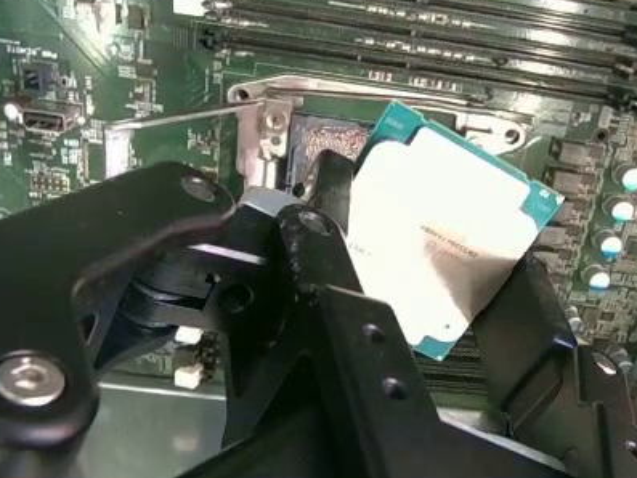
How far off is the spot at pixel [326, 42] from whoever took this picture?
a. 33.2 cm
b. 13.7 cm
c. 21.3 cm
c
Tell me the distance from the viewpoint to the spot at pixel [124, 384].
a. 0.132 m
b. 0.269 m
b
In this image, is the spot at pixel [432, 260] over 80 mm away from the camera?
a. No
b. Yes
b
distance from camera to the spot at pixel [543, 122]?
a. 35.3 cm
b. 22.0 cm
b
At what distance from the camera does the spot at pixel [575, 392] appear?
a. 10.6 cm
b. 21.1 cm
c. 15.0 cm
a
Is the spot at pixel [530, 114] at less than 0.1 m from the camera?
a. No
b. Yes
a
